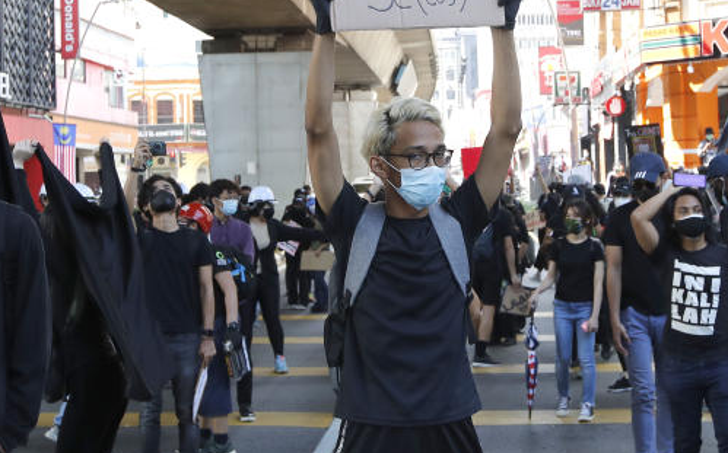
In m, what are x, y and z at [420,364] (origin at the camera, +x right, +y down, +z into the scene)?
(0.17, 0.40, 3.25)

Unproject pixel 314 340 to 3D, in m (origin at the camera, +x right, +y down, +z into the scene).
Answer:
(-0.65, 1.50, 14.71)

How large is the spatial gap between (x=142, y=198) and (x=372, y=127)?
429 centimetres

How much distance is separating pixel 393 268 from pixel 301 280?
15.4 meters

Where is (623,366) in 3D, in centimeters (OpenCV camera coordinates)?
(242, 130, 1022)

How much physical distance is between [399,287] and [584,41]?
38823 mm

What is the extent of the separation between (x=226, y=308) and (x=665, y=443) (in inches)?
125

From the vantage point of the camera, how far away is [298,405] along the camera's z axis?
1012cm

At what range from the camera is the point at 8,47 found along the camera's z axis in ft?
145

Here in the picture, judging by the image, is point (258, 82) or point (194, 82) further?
point (194, 82)

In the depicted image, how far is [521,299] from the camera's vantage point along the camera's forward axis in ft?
27.0

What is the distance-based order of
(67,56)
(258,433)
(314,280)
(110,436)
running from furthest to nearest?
1. (67,56)
2. (314,280)
3. (258,433)
4. (110,436)

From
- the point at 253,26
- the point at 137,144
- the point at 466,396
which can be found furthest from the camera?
the point at 253,26

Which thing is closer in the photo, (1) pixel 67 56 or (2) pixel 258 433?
(2) pixel 258 433

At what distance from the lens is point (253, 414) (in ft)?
31.6

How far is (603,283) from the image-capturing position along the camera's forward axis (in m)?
9.12

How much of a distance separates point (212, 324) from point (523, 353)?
6523 mm

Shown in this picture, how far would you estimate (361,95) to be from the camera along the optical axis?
46.1 meters

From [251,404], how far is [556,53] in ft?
149

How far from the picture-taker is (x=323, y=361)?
1248cm

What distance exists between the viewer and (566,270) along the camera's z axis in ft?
29.3

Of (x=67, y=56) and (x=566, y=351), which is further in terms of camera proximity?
(x=67, y=56)

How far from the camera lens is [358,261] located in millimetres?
3362
